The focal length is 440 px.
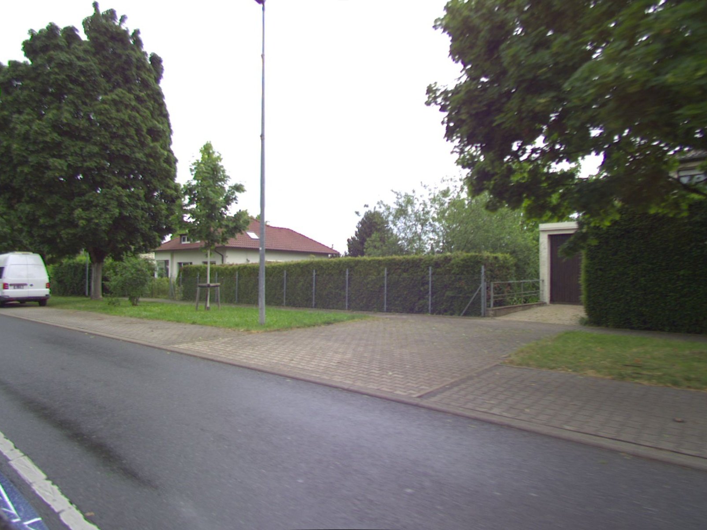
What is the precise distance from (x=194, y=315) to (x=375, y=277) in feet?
20.9

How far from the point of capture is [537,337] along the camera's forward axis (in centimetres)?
914

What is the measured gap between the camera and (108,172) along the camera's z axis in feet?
67.4

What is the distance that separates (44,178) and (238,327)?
14.9 m

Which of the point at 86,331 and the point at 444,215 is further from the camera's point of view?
the point at 444,215

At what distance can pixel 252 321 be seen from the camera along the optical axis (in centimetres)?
1214

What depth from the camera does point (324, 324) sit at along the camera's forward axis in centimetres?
1202

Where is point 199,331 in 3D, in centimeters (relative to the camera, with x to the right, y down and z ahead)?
(-374, 158, 1065)

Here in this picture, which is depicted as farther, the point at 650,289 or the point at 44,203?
the point at 44,203

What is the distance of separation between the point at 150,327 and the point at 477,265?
9.41 metres

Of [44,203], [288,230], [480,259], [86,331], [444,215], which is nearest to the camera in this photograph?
[86,331]

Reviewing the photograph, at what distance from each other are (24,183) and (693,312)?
981 inches

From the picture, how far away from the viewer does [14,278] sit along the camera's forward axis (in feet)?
64.0

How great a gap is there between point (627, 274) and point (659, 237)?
3.35ft

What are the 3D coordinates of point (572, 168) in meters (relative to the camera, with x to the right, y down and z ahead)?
(3.76, -1.62, 7.63)

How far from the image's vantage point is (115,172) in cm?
2071

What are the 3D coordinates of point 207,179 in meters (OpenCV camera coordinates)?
(-5.08, -2.87, 15.19)

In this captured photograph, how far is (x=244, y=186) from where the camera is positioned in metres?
15.5

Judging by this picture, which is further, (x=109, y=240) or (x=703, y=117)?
(x=109, y=240)

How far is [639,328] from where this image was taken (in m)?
10.3

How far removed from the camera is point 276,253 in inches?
1575

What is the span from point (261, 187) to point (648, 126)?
29.7 ft

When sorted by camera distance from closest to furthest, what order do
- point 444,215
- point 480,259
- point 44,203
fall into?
point 480,259 → point 444,215 → point 44,203
